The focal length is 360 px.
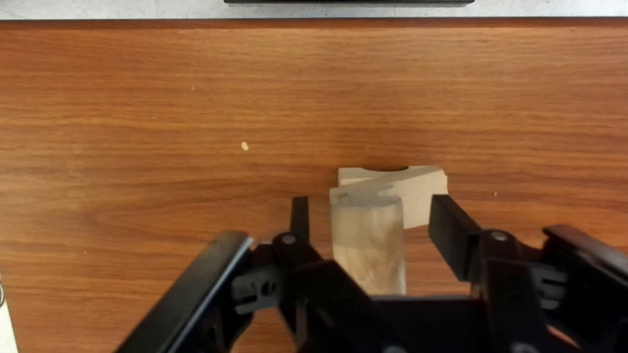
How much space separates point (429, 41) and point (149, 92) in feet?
0.571

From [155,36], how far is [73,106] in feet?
0.236

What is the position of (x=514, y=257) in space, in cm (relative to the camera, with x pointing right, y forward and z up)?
(6.3, 11.3, -2.5)

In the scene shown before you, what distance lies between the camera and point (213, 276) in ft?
0.332

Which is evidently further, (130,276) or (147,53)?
(130,276)

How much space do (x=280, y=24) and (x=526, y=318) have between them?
0.195 metres

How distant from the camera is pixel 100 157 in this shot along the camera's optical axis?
0.240 meters

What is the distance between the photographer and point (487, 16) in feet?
0.705

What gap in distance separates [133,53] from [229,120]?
0.229 ft

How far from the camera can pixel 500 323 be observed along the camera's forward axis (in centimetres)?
7.8

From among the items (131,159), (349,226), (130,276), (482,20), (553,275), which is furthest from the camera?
(130,276)

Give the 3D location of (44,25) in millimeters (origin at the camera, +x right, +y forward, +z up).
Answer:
(-165, 220, 93)

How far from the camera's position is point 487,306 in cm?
8.7

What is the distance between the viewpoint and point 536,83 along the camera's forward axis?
217mm

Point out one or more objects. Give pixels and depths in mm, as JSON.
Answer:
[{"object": "block", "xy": [369, 240], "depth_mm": 175}]

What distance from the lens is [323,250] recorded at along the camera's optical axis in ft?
0.820

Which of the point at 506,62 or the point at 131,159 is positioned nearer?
the point at 506,62

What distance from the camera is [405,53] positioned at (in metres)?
0.216
